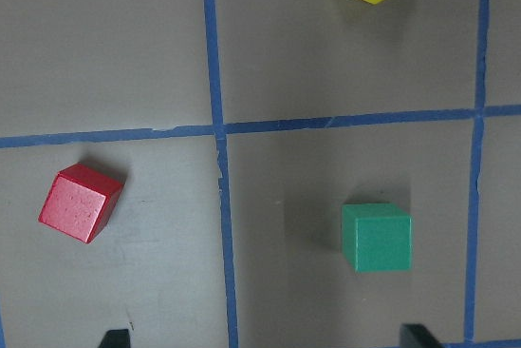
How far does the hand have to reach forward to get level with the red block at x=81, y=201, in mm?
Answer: 216 mm
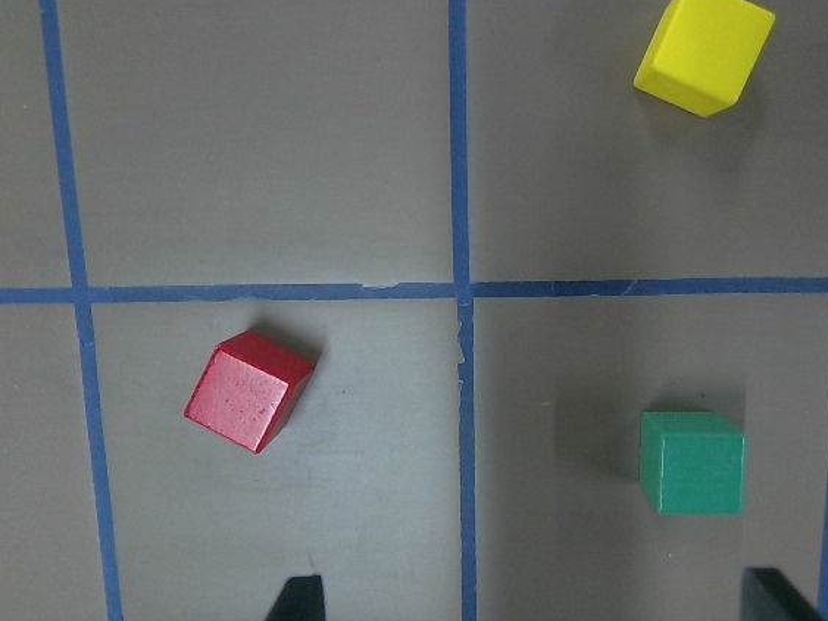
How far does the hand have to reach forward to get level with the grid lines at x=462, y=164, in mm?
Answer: 268 mm
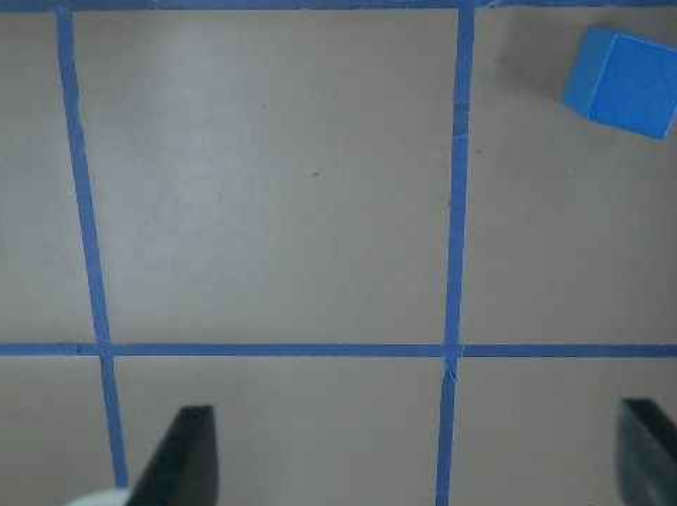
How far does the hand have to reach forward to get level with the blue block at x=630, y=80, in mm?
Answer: 209 mm
